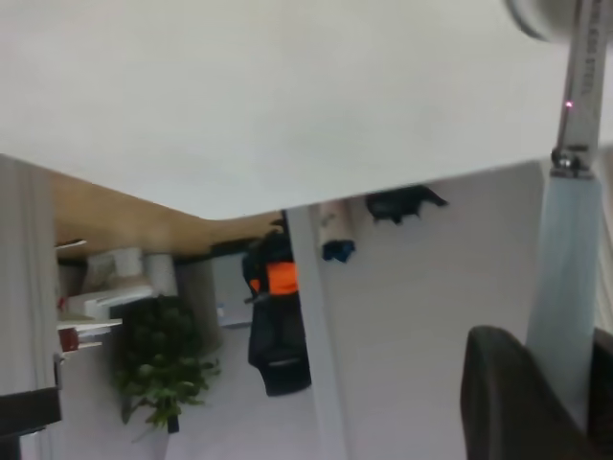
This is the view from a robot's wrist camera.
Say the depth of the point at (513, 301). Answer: It's roughly 1302 millimeters from the lens.
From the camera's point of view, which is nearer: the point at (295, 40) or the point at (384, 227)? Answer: The point at (295, 40), by the look of it.
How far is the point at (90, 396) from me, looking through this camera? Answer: I'd estimate 3788 millimeters.
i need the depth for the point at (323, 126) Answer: The camera is 397 millimeters from the point at (323, 126).
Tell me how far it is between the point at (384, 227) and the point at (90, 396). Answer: Best guess: 3049 millimeters.
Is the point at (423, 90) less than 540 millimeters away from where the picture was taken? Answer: Yes
